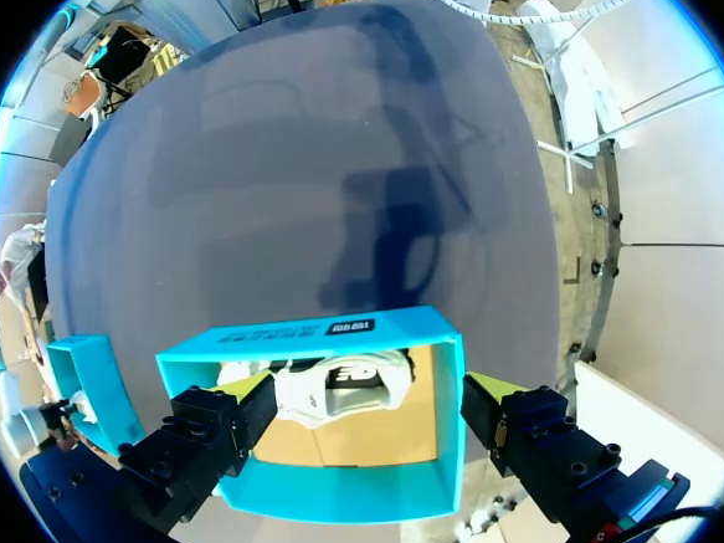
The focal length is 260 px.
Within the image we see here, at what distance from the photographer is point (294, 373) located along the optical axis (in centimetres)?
28.9

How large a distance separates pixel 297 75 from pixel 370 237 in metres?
0.327

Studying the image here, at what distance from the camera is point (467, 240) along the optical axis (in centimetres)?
35.9

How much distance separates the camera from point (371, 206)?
36.6 cm

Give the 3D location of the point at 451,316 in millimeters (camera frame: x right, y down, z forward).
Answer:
(131, 66, 367)

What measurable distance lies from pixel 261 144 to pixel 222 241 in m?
0.170

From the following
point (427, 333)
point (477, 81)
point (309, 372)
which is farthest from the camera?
point (477, 81)

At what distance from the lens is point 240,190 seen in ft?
1.240

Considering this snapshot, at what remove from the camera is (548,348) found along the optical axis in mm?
359

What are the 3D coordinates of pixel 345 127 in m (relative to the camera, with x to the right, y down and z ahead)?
(-0.026, -0.222, 0.362)

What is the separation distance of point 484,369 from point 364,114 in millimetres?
446

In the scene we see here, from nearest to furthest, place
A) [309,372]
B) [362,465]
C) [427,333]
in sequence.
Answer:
[427,333]
[309,372]
[362,465]

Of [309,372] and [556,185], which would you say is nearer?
[309,372]

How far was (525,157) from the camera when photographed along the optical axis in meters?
0.344

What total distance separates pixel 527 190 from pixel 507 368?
0.293m

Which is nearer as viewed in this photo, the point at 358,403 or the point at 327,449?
the point at 358,403

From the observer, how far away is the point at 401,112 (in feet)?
1.163

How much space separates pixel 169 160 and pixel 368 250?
1.437ft

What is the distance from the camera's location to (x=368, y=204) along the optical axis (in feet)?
1.201

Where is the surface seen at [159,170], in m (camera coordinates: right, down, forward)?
(-0.414, -0.206, 0.388)

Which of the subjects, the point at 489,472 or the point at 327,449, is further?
the point at 489,472

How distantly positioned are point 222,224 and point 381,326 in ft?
0.984

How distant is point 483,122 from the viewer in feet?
1.135
